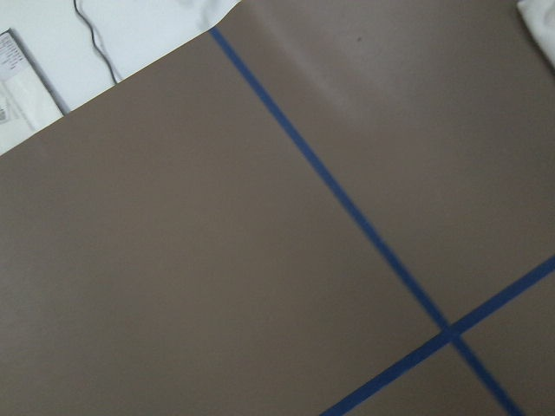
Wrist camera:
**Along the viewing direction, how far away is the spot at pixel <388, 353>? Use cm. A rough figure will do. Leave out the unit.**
33

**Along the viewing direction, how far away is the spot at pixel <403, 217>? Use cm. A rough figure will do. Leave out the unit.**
36

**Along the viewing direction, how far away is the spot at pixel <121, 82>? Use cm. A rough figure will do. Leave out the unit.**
45

